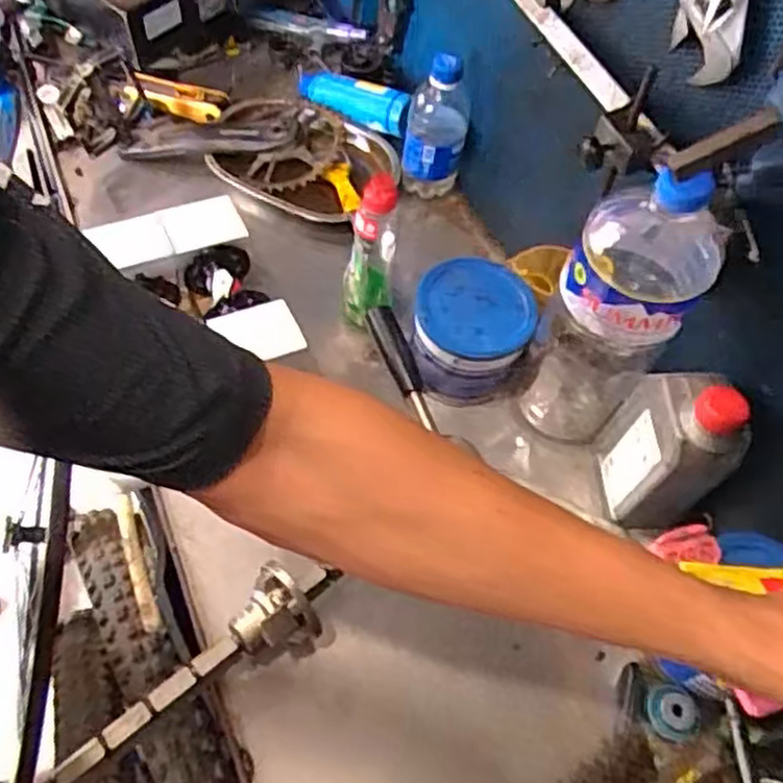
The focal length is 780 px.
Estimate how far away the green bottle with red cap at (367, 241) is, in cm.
72.8
